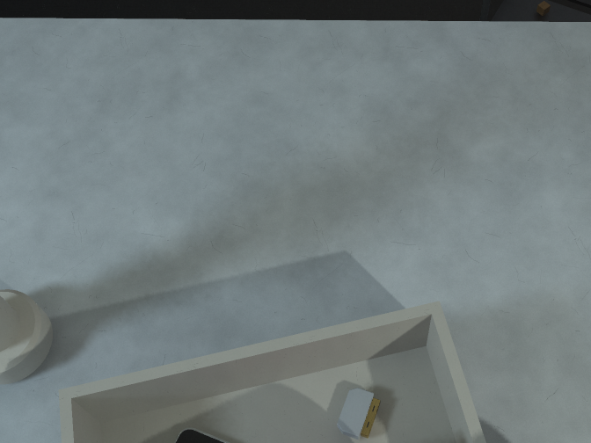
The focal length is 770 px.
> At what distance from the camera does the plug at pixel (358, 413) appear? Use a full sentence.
From the viewpoint of this photo, the plug at pixel (358, 413) is 624 millimetres away.
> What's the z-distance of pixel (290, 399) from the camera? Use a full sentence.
Pixel (290, 399) has a depth from the camera of 646 millimetres.
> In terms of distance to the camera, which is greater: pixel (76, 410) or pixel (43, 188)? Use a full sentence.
In this photo, of pixel (76, 410) and pixel (43, 188), the more distant one is pixel (43, 188).
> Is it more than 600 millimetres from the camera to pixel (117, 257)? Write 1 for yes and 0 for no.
1
